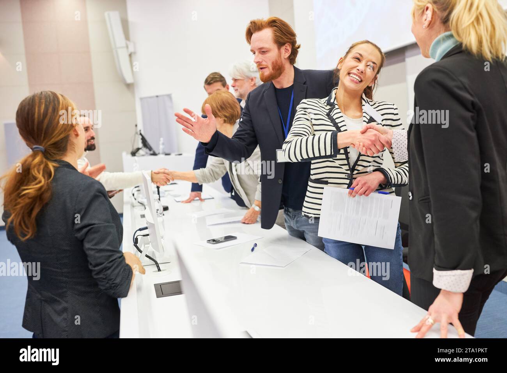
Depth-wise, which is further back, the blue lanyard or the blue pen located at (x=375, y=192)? The blue lanyard, by depth.
